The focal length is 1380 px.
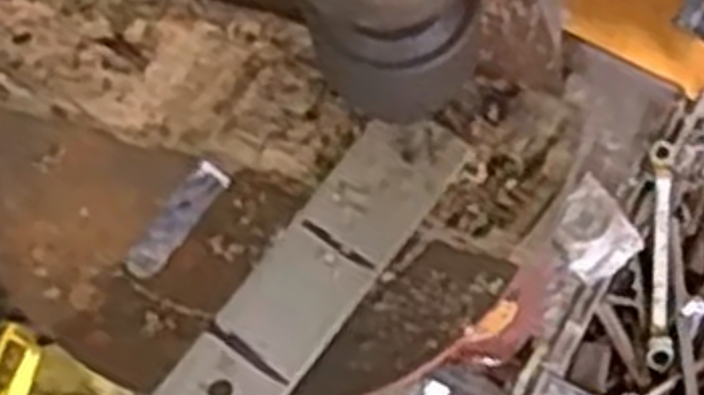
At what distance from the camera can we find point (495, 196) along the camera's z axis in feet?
1.736

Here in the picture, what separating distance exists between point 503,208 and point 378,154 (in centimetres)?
5.3

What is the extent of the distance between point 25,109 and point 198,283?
9.9 cm

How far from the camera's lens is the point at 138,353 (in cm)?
55.8

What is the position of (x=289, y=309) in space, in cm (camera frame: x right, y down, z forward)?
(-2.3, 4.2, 51.8)

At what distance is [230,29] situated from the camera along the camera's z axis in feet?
1.827

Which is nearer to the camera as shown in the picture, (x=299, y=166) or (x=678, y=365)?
(x=299, y=166)

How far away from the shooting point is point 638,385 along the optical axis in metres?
0.960

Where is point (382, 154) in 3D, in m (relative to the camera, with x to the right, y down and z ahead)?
(0.012, -0.017, 0.536)

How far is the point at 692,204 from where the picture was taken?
99.7cm

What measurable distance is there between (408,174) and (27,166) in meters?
0.165

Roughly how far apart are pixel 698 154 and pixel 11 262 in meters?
0.595

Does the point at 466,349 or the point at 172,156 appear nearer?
the point at 172,156

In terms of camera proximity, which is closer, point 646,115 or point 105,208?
point 105,208

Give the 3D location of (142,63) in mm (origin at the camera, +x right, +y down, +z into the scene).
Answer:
(-84, -54, 563)

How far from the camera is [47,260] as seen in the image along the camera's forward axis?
573mm

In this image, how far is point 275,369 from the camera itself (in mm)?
511

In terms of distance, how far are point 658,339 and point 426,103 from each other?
567 mm

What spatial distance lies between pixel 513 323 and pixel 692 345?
133mm

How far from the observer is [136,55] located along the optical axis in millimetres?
563

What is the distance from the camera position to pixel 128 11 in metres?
0.568
